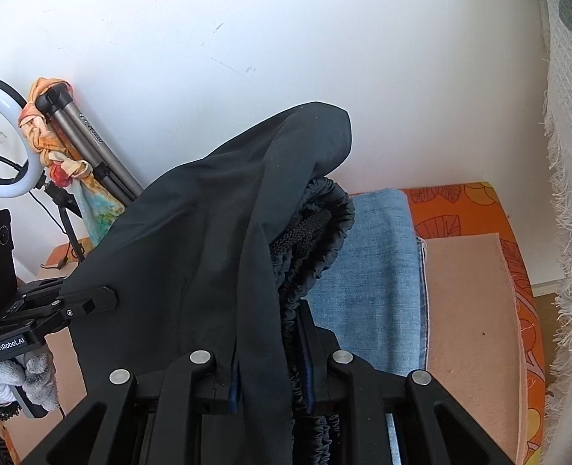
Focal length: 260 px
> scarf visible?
Yes
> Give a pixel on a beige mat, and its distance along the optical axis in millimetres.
(466, 312), 191 millimetres
